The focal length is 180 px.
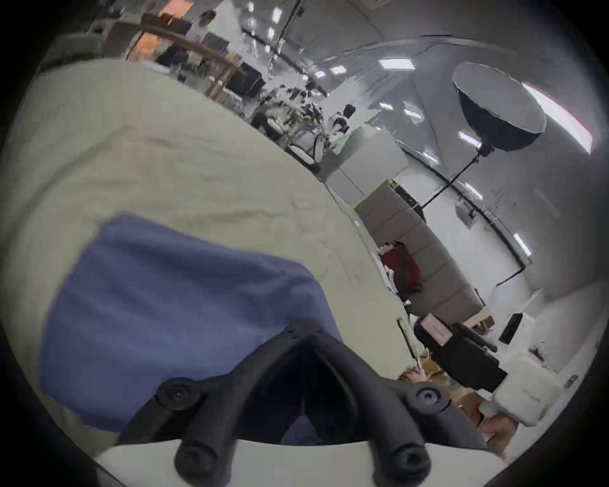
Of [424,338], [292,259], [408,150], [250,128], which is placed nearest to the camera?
[424,338]

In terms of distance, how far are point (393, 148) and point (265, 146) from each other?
10.344ft

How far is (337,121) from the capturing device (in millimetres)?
2457

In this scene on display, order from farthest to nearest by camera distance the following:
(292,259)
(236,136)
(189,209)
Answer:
(236,136) → (292,259) → (189,209)

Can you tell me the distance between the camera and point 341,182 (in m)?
3.304

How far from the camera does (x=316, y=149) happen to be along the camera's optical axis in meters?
2.847

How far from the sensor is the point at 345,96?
435.7 cm

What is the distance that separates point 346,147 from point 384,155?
2.588 feet

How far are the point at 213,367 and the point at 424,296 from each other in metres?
1.027

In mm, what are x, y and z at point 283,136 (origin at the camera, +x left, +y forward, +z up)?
(481, 3472, 2337)

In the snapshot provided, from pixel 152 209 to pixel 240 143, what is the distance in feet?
1.482

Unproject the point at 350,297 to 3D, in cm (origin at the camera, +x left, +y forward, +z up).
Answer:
(-10.7, 40.5, -12.7)

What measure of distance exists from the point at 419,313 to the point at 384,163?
3122 mm

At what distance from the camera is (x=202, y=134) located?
1.172 feet

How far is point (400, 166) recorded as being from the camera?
3123mm

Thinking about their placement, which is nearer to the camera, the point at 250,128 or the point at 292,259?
the point at 292,259

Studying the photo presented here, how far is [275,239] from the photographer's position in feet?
1.057

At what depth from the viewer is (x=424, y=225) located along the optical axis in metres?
0.959

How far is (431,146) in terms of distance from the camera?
636.5 centimetres

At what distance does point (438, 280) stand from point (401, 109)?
8540 mm

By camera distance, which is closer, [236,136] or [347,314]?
[347,314]

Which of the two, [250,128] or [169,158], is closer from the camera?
[169,158]

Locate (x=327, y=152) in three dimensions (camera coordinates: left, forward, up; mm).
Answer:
(-487, 3556, 1987)
